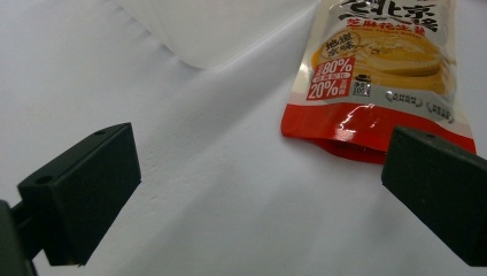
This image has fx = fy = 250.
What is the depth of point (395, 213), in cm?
11.7
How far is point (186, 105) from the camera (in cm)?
16.0
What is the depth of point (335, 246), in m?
0.112
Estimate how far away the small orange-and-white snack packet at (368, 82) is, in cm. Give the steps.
Actual size ≈ 9.0 cm
Edges: (294, 82), (455, 82)
Size in pixels = 455 − 294 = 161 px
Distance from the camera = focal length × actual size ÷ size in pixels = 250 × 9.0 ÷ 161 = 14.0 cm
